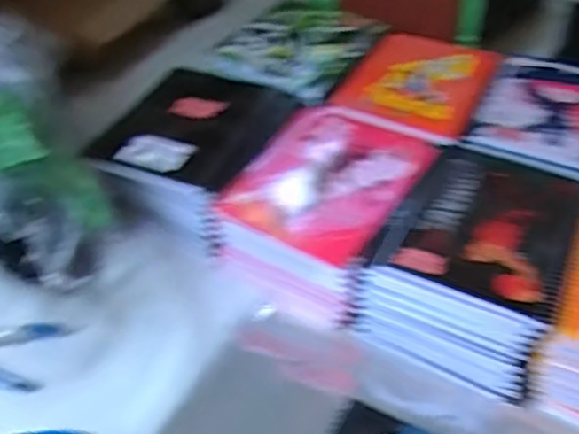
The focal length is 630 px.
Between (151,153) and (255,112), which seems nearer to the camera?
(151,153)

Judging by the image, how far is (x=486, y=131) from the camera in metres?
0.682

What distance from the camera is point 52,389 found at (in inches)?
23.72

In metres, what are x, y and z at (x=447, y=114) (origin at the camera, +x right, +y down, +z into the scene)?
(0.180, -0.117, 0.712)

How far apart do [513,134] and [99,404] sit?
0.500 metres

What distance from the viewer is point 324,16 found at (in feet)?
2.911

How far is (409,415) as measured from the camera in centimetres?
54.9

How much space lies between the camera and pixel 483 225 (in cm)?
57.8

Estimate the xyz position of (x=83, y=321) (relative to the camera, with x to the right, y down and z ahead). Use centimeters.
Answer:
(-20.7, 10.6, 64.8)

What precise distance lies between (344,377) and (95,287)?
27.8 centimetres

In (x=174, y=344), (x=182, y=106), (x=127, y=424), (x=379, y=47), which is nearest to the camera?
(x=127, y=424)

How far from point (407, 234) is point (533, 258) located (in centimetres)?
11.3

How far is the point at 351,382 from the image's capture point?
588mm

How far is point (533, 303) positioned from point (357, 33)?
1.562ft

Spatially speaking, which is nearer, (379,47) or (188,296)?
(188,296)

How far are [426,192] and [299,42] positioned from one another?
32.8 cm

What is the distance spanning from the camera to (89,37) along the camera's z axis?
94.8 cm

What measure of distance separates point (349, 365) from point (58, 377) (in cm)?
27.7

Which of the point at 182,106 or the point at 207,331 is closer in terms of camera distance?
the point at 207,331

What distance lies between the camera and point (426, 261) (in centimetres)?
55.1

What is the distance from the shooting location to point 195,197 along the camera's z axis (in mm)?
661

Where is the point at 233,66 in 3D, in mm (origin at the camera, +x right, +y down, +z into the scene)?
(-70, -190, 802)

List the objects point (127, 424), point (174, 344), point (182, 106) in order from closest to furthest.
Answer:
point (127, 424) → point (174, 344) → point (182, 106)
